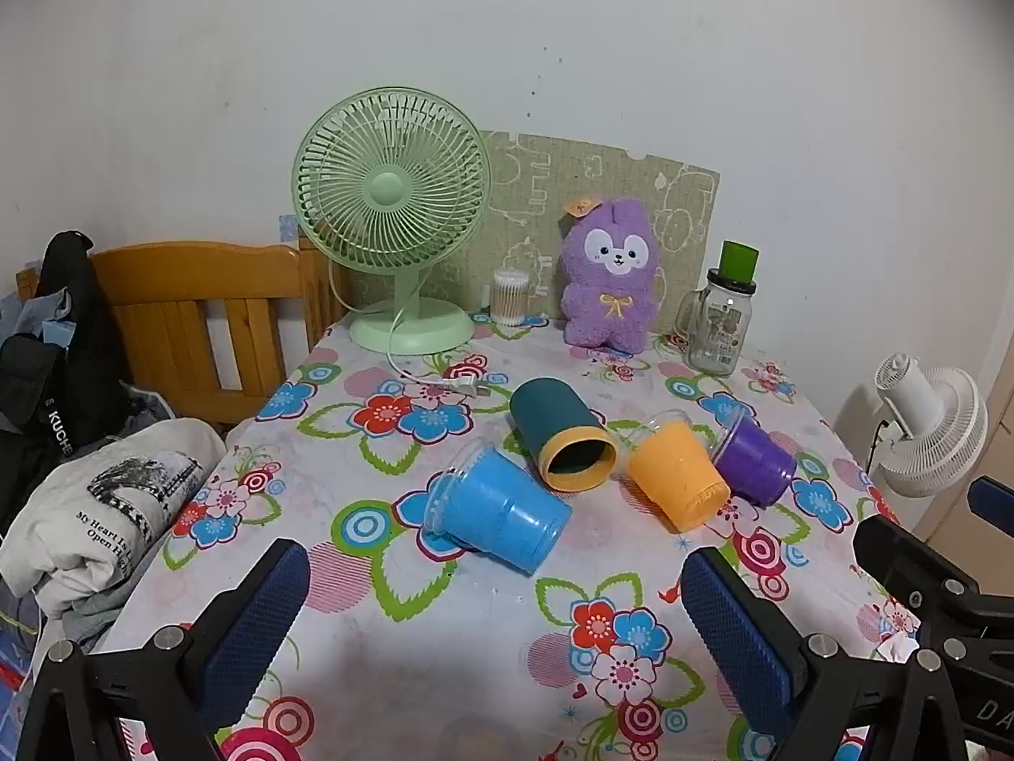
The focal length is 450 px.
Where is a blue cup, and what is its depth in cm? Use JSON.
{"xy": [500, 508], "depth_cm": 28.0}
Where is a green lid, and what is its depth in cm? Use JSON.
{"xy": [739, 262], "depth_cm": 50.9}
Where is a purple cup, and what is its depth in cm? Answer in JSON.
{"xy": [755, 453], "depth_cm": 34.7}
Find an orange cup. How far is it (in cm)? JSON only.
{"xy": [678, 479], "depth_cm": 32.4}
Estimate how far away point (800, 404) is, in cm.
54.5
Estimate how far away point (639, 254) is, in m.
0.578
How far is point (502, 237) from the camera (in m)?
0.650
